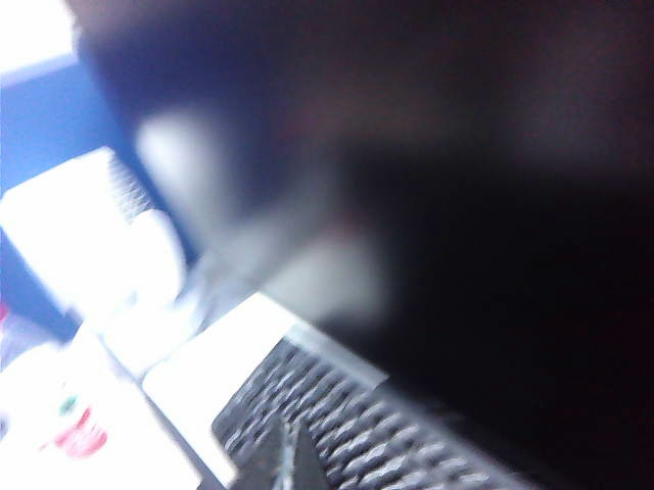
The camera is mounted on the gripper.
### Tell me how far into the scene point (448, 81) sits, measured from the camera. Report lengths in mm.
Looks like 164 mm.

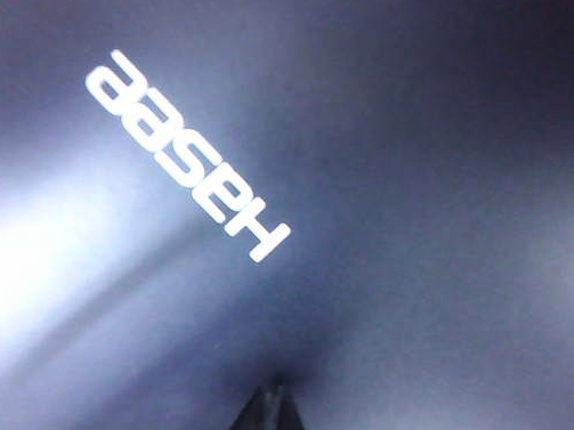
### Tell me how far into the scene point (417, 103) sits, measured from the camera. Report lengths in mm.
Looks like 134 mm.

